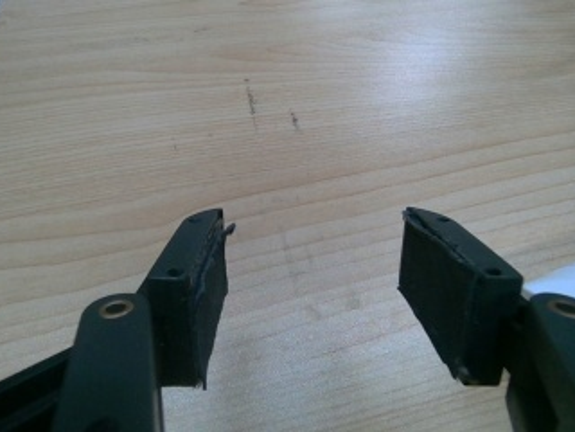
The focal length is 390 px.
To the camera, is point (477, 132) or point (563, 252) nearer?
point (563, 252)

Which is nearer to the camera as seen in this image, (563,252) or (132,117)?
(563,252)

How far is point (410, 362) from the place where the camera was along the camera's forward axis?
0.474ft

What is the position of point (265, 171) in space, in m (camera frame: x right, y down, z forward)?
(-0.011, -0.021, 0.190)

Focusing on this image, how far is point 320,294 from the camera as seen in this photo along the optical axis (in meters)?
0.158

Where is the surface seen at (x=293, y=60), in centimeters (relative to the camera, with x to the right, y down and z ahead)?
(0.4, -9.5, 23.7)

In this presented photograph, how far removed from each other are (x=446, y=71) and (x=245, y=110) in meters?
0.124

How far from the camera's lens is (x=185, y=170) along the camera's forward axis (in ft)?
0.621

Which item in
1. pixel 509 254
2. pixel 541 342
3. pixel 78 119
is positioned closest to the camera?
pixel 541 342

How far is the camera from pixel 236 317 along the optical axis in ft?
0.496

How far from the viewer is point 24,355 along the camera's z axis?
140 mm

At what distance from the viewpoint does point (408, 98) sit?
22.2cm

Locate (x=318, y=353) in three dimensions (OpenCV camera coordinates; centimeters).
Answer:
(1.2, 5.1, 14.5)

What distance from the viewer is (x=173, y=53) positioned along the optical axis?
23.8cm

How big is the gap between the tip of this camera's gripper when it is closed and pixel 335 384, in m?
0.059

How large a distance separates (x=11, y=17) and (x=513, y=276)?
32.4 centimetres

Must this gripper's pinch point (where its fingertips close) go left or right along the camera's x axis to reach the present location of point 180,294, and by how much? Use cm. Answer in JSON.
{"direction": "left", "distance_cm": 2.5}

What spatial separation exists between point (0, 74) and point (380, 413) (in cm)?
26.7

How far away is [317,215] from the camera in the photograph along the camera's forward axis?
0.583 feet

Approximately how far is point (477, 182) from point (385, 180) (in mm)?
44

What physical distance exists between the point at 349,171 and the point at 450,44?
5.05 inches

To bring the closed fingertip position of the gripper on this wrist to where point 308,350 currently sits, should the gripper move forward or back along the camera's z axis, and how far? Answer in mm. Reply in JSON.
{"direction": "forward", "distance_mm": 32}

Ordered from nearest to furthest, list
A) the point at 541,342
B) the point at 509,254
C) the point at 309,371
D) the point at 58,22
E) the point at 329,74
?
1. the point at 541,342
2. the point at 309,371
3. the point at 509,254
4. the point at 329,74
5. the point at 58,22

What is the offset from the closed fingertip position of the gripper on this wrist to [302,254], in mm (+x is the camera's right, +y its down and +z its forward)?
(1, 9, 53)

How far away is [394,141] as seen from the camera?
204mm

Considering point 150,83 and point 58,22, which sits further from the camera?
point 58,22

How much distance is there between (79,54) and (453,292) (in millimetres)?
251
